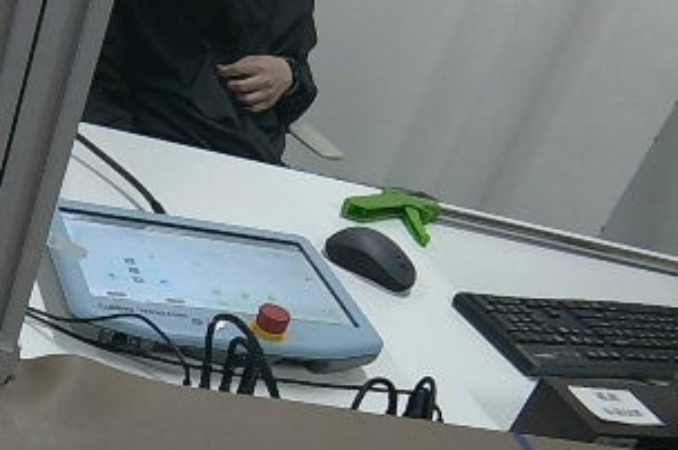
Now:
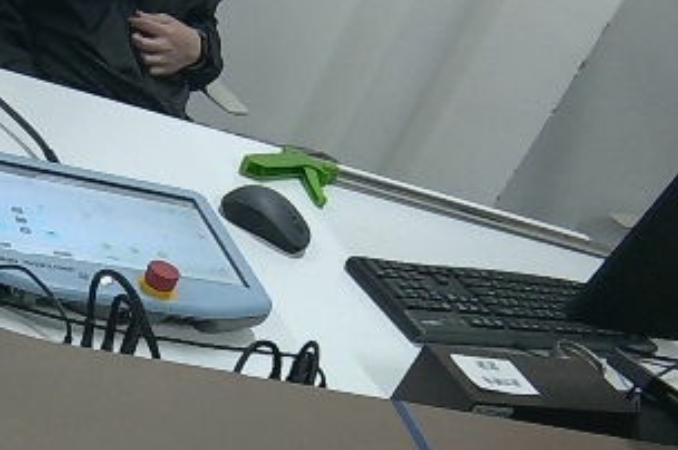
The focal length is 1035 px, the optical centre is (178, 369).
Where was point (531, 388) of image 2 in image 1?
[655, 418]
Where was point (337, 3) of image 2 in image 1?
[427, 43]
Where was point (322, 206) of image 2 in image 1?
[425, 244]
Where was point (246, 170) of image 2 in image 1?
[348, 212]
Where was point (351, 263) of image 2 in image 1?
[458, 300]
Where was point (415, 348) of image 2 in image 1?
[530, 382]
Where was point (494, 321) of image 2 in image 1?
[609, 353]
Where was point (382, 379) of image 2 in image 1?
[498, 413]
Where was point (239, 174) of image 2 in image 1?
[341, 217]
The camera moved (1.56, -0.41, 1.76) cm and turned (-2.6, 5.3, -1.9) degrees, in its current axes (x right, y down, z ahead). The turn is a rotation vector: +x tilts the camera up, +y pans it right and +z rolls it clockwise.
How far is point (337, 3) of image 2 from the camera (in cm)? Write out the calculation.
In image 1: (427, 43)
Lens distortion: small
Without the rotation = (427, 43) rotated by (2.6, -5.3, 1.9) degrees = (342, 4)
Shift in x = 342 - 337 = 5 px, too small to triangulate
Estimated depth ≈ 257.8 cm
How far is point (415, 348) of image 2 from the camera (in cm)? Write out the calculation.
In image 1: (530, 382)
Lens distortion: small
Without the rotation = (530, 382) rotated by (2.6, -5.3, 1.9) degrees = (426, 345)
Shift in x = 426 - 415 = 11 px
Pixels from centre = 426 - 178 = 248 px
Depth = (focal length · move right - pixels from centre · move ahead) / shift = (1035 · 1.56 - 248 · 1.76) / 11 = (1614.6 - 436.48) / 11 = 1178.12 / 11 = 107.1 cm
